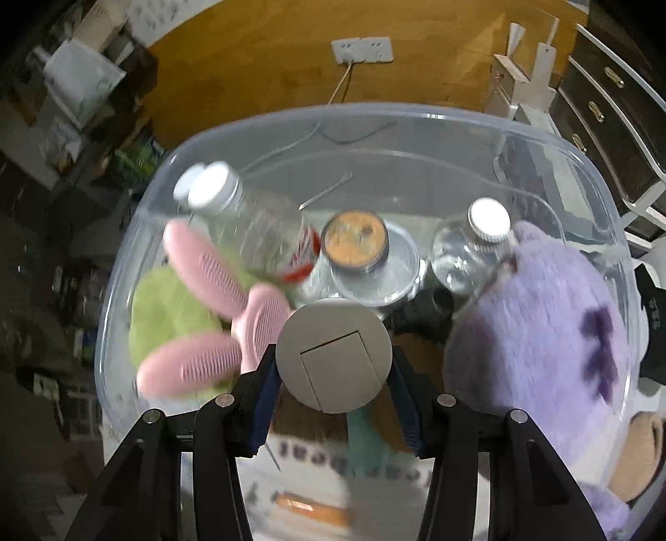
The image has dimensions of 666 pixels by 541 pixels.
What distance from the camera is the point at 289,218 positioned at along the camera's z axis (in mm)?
186

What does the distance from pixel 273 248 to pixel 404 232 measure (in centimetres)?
12.2

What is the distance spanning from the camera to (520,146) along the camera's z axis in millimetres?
119

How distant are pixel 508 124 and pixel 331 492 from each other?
400 mm

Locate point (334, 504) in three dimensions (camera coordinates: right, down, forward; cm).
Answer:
(-0.1, 27.5, 23.8)

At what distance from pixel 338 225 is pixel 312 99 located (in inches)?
30.68

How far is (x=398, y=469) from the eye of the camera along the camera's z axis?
0.24m

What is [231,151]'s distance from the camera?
0.19m

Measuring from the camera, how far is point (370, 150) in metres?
0.17

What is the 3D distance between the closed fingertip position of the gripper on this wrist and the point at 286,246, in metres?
0.10

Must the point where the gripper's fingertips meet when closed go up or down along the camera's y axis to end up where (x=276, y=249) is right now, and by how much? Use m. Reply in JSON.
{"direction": "up", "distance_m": 0.063}

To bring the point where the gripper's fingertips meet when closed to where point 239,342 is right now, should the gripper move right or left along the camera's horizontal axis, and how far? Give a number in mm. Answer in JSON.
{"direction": "left", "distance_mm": 61}

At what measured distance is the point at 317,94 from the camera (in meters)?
0.68

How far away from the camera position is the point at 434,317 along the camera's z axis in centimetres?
18.5

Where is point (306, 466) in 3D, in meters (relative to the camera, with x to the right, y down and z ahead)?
(-0.037, 0.225, 0.263)

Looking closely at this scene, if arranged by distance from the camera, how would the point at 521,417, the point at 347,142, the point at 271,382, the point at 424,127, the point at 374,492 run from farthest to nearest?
the point at 374,492 → the point at 347,142 → the point at 424,127 → the point at 271,382 → the point at 521,417

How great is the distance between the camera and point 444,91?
565 mm

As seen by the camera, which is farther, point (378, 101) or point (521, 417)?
point (378, 101)

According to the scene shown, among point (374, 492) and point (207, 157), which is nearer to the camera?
point (207, 157)

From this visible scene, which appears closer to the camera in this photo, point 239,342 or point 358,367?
point 358,367

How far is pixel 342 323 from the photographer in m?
0.09

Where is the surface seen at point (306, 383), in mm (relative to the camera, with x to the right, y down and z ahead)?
(-11, 35, 89)

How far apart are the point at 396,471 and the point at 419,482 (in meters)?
0.04

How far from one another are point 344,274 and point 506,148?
161mm

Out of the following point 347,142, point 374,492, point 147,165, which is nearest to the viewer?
point 347,142

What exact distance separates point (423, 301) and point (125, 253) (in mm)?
267

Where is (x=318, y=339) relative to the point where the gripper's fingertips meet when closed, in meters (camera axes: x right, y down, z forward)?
(-0.007, -0.017, -0.038)
